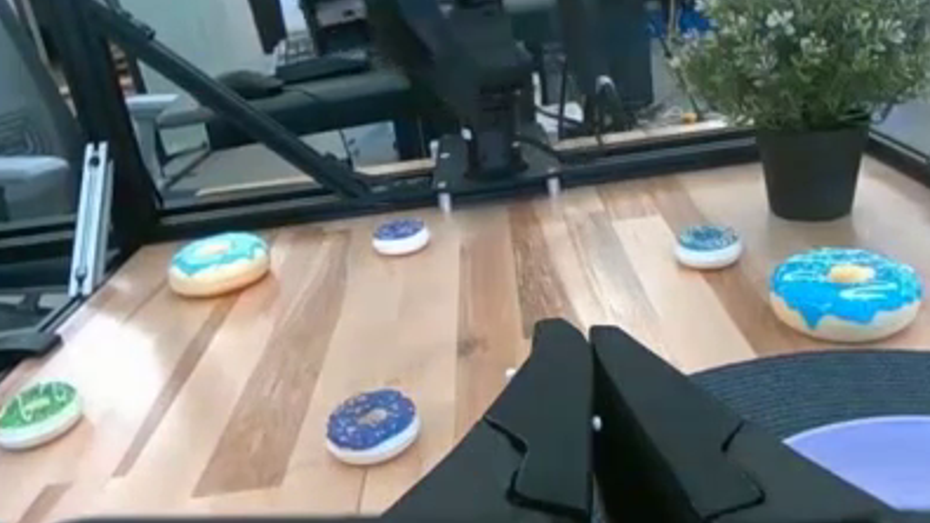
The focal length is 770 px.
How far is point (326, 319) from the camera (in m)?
0.548
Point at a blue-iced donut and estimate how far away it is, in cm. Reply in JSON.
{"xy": [848, 295], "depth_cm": 42.8}
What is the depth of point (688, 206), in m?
0.666
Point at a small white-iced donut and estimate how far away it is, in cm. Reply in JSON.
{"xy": [220, 265], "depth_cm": 61.0}
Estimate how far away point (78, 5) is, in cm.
66.8
